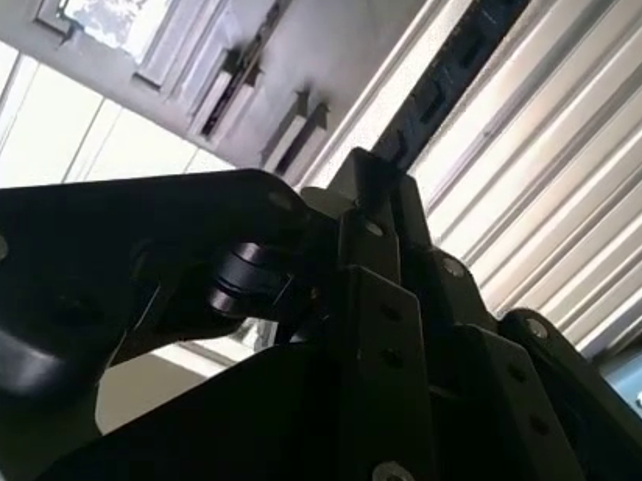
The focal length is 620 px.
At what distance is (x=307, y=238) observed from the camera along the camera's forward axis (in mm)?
111

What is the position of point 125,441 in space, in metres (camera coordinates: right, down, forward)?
(-0.020, 0.021, 0.066)

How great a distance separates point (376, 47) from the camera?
0.867 ft

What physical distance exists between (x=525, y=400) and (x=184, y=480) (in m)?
0.047

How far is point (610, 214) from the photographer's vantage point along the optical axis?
318 mm

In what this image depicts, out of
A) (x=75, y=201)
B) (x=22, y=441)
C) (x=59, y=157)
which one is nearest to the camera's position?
(x=22, y=441)

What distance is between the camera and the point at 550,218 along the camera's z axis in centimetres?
32.1

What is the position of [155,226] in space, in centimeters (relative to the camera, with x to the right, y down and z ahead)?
(-2.4, -0.2, 9.2)

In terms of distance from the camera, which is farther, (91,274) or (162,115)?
(162,115)

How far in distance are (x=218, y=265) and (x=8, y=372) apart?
41mm

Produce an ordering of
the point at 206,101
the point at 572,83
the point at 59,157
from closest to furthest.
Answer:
the point at 206,101 → the point at 572,83 → the point at 59,157

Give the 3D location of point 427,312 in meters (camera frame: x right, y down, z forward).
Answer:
(0.020, 0.013, 0.113)

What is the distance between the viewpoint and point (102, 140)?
29.8 centimetres

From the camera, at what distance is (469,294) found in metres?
0.117

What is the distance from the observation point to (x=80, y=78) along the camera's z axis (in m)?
0.273

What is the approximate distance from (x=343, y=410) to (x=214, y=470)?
0.60 inches

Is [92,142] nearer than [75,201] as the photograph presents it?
No

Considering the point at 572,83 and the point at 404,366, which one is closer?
the point at 404,366

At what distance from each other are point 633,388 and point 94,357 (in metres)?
0.352

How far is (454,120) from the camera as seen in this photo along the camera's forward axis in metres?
0.291

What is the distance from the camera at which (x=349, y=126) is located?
0.959 feet

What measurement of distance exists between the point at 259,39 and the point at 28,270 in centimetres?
20.6

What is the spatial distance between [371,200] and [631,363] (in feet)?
0.926
